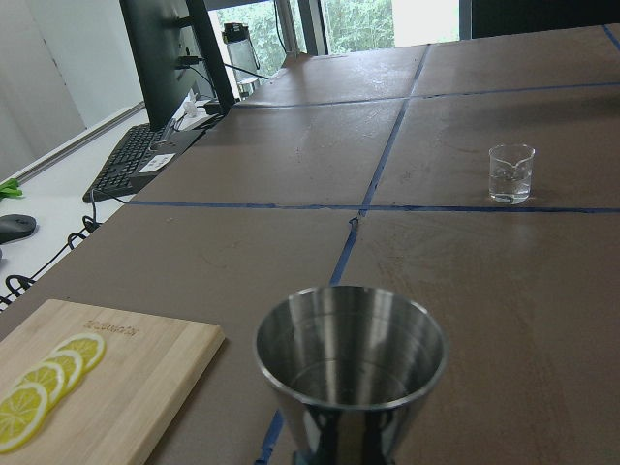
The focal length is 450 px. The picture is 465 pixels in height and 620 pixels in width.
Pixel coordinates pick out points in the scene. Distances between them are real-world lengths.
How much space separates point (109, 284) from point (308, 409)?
1.480 feet

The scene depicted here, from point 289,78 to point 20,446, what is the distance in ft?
3.301

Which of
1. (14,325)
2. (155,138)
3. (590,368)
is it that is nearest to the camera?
(590,368)

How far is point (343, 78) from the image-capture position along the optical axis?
3.538 ft

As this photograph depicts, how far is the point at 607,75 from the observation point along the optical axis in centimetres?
80.3

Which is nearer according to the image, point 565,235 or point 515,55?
point 565,235

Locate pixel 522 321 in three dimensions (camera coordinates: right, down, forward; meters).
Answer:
(0.186, 0.076, 0.395)

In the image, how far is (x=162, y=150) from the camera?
1012 millimetres

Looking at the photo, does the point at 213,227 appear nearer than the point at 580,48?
Yes

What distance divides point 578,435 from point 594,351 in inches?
3.15

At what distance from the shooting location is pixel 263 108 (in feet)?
3.295

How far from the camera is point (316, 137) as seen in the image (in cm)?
81.9

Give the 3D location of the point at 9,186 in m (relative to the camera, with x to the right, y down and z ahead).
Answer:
(-0.764, -0.123, 1.138)

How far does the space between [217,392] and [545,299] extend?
12.06 inches

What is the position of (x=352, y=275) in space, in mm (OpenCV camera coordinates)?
(45, 44, 488)

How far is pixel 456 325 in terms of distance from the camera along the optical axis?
40.6cm

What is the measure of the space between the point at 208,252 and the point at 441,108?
1.656 ft

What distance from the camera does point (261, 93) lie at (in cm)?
110.9

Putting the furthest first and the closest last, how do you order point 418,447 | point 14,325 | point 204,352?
point 14,325 → point 204,352 → point 418,447

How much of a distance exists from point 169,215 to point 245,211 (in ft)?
0.406

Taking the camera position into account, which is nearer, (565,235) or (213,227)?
(565,235)

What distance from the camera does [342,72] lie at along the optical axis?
3.696ft

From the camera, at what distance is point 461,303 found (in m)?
0.426
